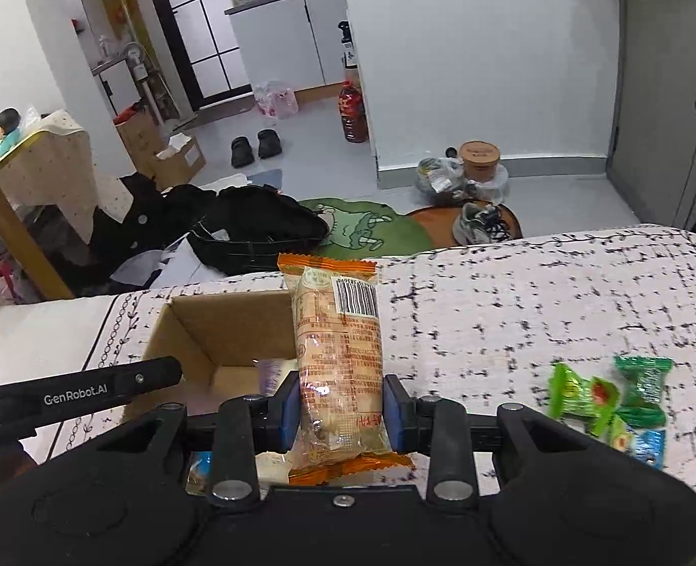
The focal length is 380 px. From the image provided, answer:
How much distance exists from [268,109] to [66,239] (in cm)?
143.8

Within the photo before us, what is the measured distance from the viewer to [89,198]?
0.875m

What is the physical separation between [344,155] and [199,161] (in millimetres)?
800

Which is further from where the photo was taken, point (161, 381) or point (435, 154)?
point (435, 154)

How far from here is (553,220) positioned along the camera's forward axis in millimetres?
1088

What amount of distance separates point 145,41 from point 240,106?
1.055 m

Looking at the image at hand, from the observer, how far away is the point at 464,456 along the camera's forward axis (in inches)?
2.63

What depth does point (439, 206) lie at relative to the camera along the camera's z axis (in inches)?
47.10

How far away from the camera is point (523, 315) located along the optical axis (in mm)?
311

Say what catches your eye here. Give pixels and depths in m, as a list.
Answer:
- biscuit pack (339, 357): 0.136 m

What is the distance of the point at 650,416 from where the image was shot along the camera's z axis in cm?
20.1

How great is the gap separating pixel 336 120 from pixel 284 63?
0.657 metres

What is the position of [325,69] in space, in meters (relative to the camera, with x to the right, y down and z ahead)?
(-0.136, -1.340, 2.104)

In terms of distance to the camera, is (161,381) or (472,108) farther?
(472,108)

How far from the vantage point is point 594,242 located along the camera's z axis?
34.9 centimetres

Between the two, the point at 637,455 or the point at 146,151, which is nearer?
the point at 637,455

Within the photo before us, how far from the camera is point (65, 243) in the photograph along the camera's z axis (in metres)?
1.196

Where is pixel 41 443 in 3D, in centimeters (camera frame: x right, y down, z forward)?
(-37.4, 19.3, 31.4)
